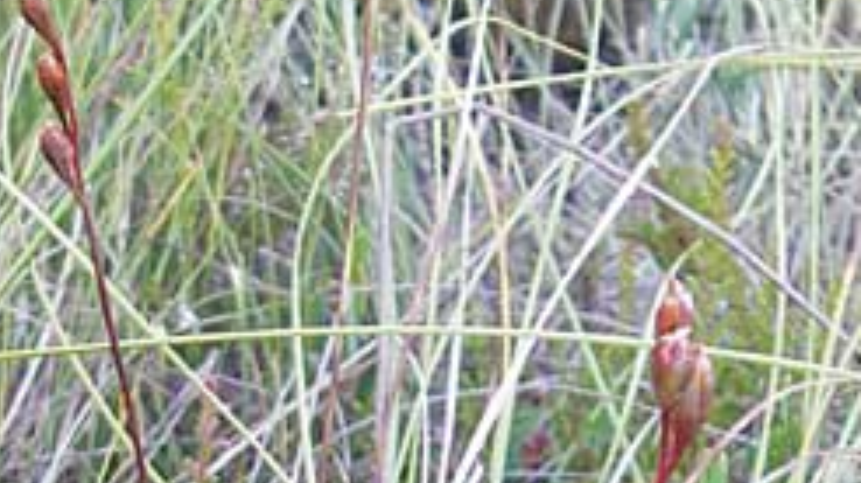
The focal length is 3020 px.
Operator: I'm about to grab the dried flower spike near [680, 372]. How wide is it? Give it in centimetres. Number only.
Robot: 0.7
Operator: Could you tell me how long the brown seed capsule near [694, 397] is in the real world? Give it in centimetres. Number only.
Robot: 1.2
